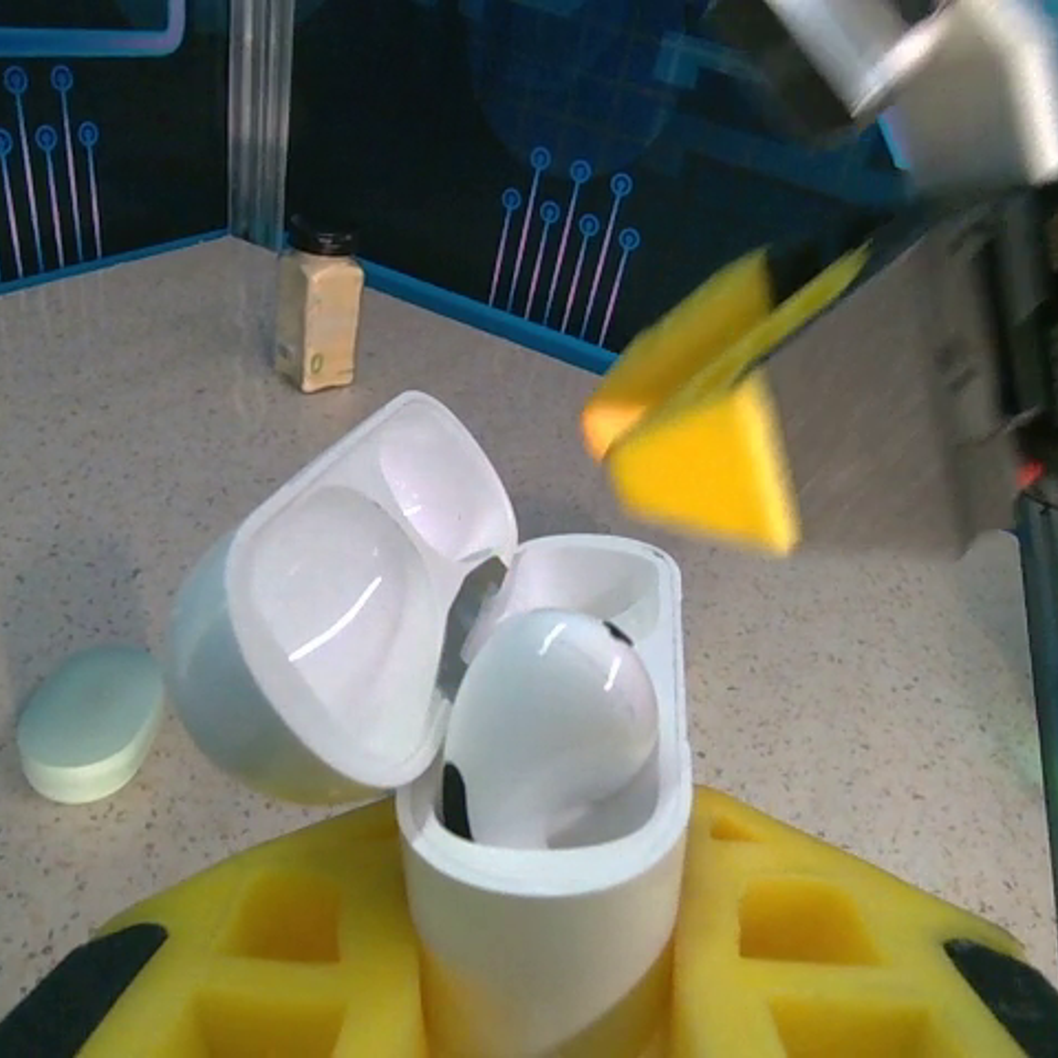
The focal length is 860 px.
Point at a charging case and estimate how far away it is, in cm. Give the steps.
Location: (331, 622)
Edges: (293, 476), (667, 942)
Apparent span = √((667 − 293)² + (942 − 476)²) = 598 px
Actual span ≈ 4.5 cm
Depth = focal length × actual span ÷ apparent span = 860 × 4.5 ÷ 598 = 6.5 cm
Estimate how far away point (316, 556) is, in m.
0.07
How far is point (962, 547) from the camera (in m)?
0.16
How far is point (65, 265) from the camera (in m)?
0.67
